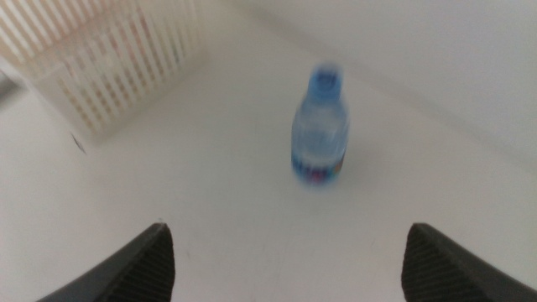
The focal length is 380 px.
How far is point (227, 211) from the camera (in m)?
0.477
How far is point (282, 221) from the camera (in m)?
0.470
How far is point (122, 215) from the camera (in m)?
0.481
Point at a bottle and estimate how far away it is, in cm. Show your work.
Position in the image: (319, 135)
Endpoints: (292, 123), (348, 123)
Apparent span = 348 - 292 = 56 px
Physical span: about 6.1 cm
Distance = focal length * physical span / apparent span = 380 * 6.1 / 56 = 41.4 cm
